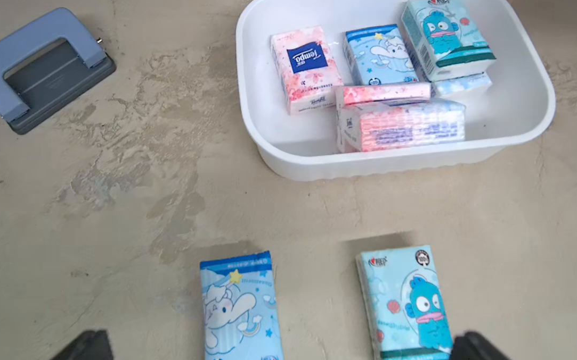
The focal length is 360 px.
The spot at pixel (77, 276) is it farther from camera than the spot at pixel (236, 355)? Reply YES or NO.

YES

The spot at pixel (194, 292) is how far from the camera? (in millimeters)

276 millimeters

Give me the range from the camera to the spot at pixel (267, 204). (in millimeters)

302 millimeters

Tell me the distance from the viewpoint to the spot at pixel (370, 179). (in millimeters)

313 millimeters

So how far away from us is the spot at pixel (462, 182) in this picture? (in millimeters)

314 millimeters

Depth estimate for the spot at pixel (247, 26), please. (in millimeters)

296 millimeters

